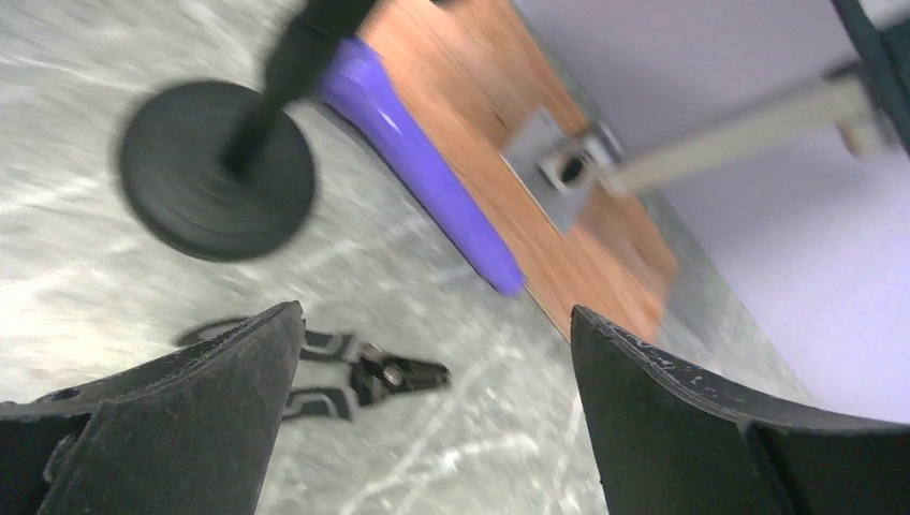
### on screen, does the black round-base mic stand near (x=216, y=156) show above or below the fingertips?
above

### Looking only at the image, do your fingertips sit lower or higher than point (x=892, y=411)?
higher

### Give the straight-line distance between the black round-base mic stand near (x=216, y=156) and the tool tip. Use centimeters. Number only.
18.7

